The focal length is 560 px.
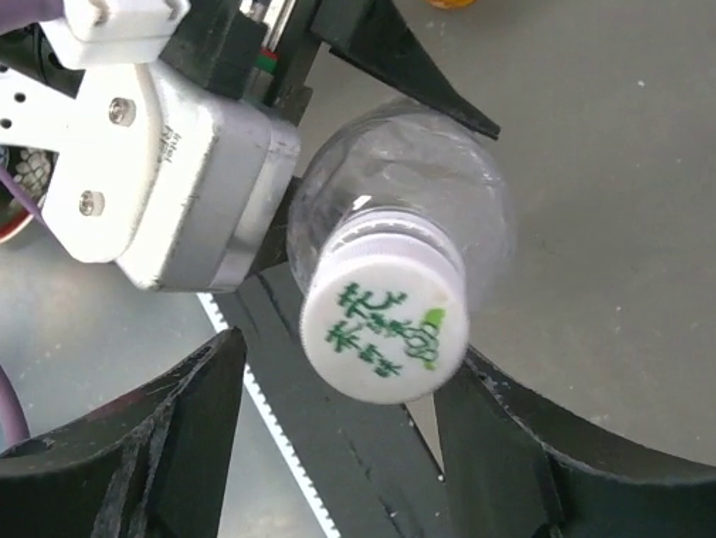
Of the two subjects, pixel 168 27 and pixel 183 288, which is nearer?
pixel 168 27

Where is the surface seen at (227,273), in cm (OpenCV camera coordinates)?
(-2.7, 0.1, 11.7)

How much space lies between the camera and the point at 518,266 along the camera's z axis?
449 mm

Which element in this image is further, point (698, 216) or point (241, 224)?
point (698, 216)

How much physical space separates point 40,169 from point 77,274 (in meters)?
0.112

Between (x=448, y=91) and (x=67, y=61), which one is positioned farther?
(x=448, y=91)

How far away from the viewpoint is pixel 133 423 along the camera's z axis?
3.26 inches

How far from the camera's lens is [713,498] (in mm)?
43

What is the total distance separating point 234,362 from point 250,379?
403 millimetres

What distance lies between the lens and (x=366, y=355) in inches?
3.79

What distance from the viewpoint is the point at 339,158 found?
137 millimetres

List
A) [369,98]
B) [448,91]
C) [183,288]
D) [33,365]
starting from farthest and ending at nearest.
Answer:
1. [33,365]
2. [369,98]
3. [448,91]
4. [183,288]

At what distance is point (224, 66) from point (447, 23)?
1.290ft

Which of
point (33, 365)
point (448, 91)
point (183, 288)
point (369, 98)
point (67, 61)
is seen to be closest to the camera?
point (67, 61)

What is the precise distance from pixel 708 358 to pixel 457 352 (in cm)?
40.8

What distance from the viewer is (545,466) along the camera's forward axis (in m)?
0.069

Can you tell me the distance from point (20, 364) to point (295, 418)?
0.329m

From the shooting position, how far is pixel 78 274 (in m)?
0.570

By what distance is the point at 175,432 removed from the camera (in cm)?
8.7

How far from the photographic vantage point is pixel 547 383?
17.79 inches

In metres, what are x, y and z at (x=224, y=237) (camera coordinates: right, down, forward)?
(-0.026, -0.006, 0.110)

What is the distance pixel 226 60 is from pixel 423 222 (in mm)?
48

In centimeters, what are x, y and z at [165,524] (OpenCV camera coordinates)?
(-2.9, 3.9, 8.4)
